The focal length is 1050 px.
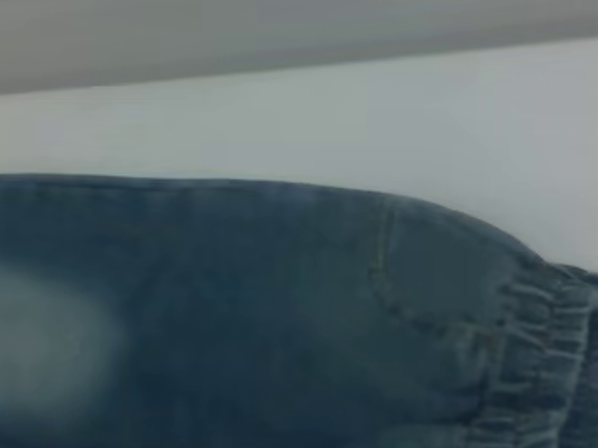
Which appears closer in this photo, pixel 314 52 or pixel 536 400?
pixel 536 400

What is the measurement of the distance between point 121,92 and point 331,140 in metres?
0.157

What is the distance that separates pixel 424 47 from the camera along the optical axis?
0.711 metres

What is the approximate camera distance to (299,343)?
53.3cm

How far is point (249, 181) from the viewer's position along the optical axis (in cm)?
61.9

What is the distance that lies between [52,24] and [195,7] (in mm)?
104

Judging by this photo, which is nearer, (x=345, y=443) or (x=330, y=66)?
(x=345, y=443)

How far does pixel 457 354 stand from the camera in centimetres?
50.9

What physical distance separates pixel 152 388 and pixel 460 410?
156 mm

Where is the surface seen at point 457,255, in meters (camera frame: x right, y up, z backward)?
(0.081, -0.016, -0.540)

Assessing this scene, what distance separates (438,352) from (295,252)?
10.2cm

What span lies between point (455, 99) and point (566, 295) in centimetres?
17.4

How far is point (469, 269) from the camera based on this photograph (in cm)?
53.3

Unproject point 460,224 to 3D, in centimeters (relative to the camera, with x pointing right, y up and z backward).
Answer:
(8.4, -0.1, -55.4)

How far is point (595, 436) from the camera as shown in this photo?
1.564 feet

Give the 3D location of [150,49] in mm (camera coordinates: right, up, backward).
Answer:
(-106, 125, -756)

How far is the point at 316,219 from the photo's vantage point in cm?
57.9

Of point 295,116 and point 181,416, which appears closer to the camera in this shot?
point 181,416

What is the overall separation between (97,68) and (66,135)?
0.094 meters

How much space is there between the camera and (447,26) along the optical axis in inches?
28.22

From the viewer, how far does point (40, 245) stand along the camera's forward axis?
608 millimetres
